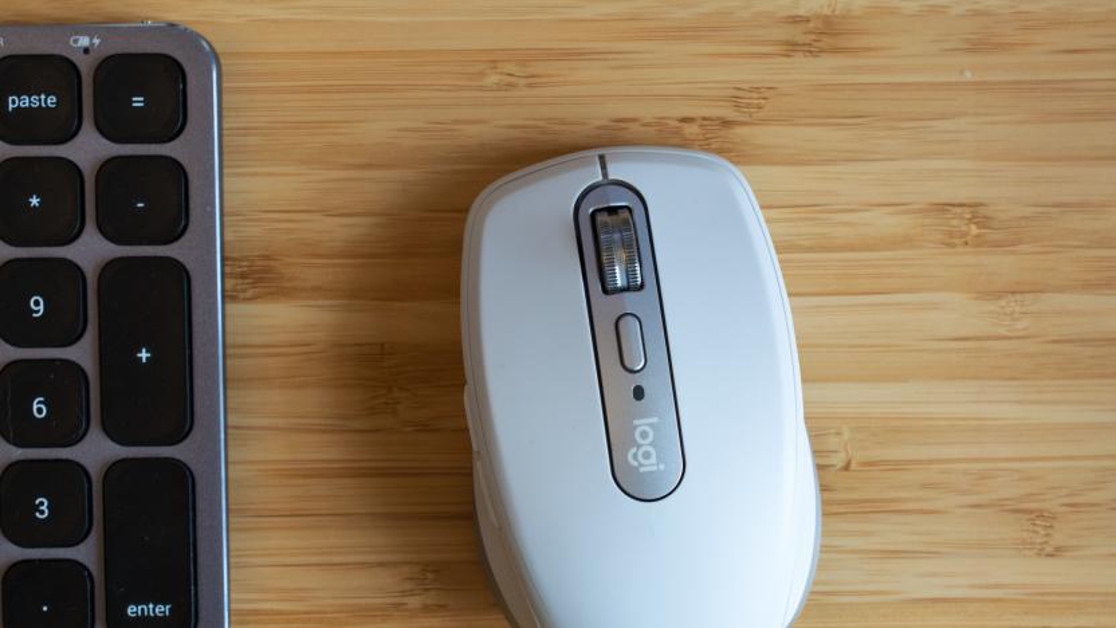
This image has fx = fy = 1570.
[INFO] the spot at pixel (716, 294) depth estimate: 28.7cm.
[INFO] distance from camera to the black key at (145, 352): 29.3cm.
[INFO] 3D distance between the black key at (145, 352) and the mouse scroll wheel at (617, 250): 9.0cm.
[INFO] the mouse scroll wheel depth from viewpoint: 28.7cm.
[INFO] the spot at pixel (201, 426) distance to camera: 29.4cm.
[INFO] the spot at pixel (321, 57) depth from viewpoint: 30.8cm.
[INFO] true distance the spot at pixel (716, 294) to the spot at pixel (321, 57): 9.1cm.
